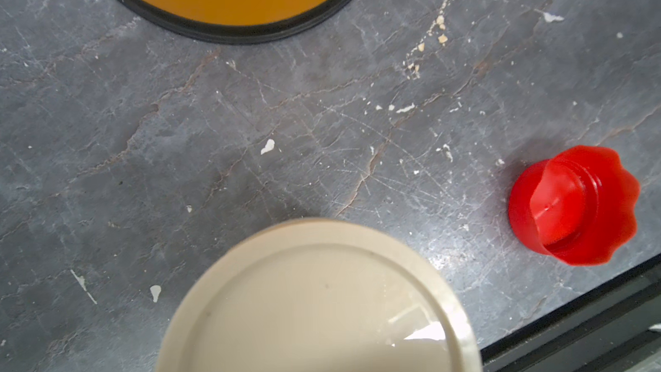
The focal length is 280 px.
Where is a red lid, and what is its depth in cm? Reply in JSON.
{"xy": [574, 194], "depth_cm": 20.3}
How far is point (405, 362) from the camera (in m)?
0.068
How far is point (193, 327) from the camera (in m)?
0.064
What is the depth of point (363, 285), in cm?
6.7
